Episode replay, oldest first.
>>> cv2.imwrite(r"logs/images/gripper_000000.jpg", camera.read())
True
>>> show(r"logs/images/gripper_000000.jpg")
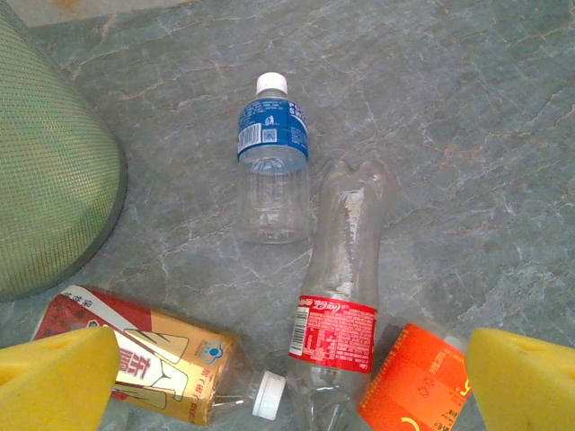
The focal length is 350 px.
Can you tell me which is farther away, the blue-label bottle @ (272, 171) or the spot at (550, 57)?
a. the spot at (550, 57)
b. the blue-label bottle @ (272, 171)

a

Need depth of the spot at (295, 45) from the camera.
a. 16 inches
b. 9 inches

a

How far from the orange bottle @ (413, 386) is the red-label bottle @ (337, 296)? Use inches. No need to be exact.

3 inches.

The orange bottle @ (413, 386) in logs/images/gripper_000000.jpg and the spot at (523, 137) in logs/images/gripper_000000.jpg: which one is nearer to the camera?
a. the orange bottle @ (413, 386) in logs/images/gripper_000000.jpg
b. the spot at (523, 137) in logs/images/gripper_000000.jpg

a

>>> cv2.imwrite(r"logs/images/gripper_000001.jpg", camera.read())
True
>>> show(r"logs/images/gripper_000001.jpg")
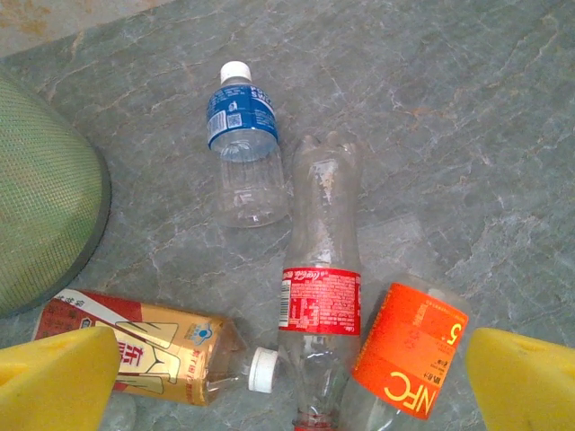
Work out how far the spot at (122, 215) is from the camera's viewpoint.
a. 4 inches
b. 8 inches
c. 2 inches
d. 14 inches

d

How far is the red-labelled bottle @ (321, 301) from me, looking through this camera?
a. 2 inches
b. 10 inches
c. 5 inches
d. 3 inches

b

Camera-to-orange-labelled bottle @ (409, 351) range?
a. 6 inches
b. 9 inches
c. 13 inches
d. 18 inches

b

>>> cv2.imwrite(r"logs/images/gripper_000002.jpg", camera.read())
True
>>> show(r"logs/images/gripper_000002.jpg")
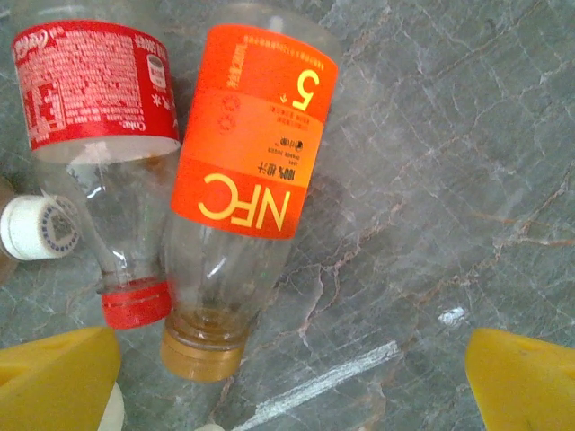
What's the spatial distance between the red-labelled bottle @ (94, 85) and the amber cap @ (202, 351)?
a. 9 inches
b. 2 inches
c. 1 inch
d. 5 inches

d

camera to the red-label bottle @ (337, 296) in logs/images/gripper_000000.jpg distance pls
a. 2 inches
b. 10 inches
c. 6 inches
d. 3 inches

b

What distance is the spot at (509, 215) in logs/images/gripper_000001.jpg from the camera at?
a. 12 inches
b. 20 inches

a

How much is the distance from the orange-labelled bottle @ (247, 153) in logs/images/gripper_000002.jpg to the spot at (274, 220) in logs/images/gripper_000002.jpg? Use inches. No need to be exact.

1 inch.

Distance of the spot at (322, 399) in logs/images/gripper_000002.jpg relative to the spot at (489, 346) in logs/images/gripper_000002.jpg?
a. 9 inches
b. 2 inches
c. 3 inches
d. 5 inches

d

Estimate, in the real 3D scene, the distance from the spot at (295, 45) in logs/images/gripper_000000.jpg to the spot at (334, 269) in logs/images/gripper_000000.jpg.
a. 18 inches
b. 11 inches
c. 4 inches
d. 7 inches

b

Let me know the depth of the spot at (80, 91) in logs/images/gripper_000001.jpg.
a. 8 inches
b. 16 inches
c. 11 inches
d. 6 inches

b

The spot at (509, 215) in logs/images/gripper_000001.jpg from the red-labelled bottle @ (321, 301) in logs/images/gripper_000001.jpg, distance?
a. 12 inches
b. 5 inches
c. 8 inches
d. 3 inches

c

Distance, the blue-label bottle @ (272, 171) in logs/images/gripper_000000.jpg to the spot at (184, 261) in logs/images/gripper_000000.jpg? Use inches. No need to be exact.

5 inches.

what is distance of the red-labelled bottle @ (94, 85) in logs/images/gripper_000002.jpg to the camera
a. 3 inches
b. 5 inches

b

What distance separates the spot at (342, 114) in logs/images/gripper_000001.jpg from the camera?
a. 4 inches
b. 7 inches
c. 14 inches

c

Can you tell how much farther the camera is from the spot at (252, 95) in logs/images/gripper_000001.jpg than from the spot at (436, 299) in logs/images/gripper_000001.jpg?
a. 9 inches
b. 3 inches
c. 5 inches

b

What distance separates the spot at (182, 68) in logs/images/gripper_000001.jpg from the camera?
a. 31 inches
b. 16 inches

b

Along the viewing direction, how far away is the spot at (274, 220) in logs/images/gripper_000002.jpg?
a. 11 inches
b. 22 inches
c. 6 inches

c

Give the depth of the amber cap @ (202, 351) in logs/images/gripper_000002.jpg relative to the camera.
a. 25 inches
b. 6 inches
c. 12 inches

b

